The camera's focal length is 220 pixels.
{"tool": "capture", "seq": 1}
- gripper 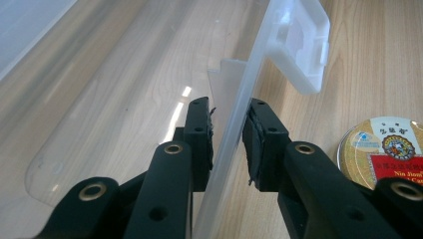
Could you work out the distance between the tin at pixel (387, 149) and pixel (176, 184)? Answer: 14.9 centimeters
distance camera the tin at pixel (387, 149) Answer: 14.0 centimeters
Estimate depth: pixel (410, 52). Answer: 20.2 centimeters
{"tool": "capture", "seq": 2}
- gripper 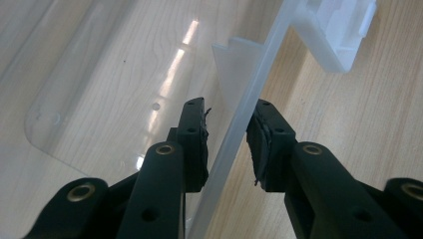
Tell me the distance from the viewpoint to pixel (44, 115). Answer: 18.5 centimeters
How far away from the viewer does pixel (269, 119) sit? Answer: 8.7 centimeters
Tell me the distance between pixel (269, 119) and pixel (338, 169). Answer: 3.1 centimeters
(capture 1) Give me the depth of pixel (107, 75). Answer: 23.1 centimeters
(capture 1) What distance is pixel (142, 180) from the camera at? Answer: 7.0 centimeters
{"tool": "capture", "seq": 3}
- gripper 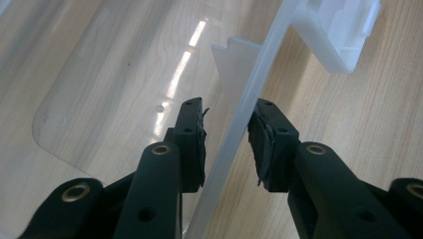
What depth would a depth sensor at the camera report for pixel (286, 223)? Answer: 14.7 centimeters
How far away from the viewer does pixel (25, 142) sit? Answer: 18.7 centimeters
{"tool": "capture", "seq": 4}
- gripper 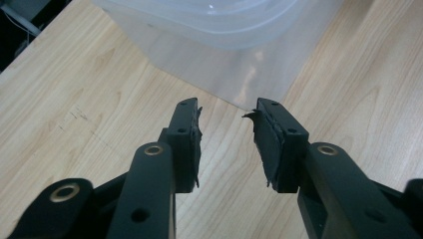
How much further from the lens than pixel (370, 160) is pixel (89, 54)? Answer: 14.7 centimeters
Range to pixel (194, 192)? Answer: 18.3 centimeters
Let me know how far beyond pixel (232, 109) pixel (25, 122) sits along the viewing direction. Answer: 7.9 centimeters
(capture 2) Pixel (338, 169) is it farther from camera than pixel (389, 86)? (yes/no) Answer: no
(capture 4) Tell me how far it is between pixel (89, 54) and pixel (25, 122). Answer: 12.2 centimeters
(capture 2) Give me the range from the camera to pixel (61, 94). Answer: 18.7 centimeters
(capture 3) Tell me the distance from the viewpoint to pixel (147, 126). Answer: 17.5 centimeters
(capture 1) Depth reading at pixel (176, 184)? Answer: 5.9 centimeters
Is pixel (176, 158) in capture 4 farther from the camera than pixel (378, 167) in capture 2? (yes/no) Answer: no
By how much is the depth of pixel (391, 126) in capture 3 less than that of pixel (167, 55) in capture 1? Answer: 8.4 centimeters
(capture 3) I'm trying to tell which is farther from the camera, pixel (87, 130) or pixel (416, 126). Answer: pixel (87, 130)
